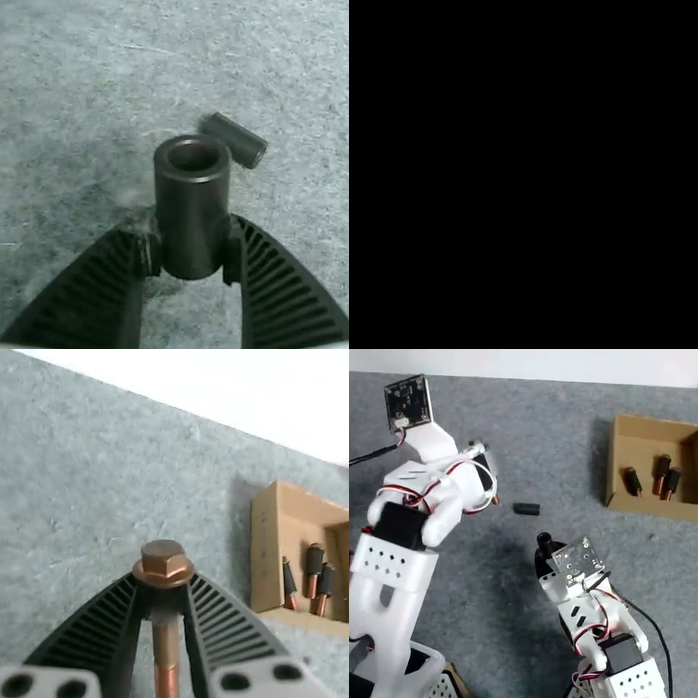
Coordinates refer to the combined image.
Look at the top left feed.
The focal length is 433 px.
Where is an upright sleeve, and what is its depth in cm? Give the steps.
Position in the image: (191, 187)
Edges: (155, 206), (228, 206)
Size in pixels = 228 - 155 = 73 px
Physical size ~ 1.7 cm
Distance = focal length * physical size / size in pixels = 433 * 1.7 / 73 = 10.1 cm
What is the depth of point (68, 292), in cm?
8.5
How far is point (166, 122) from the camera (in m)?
0.251
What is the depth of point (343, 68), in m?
0.308
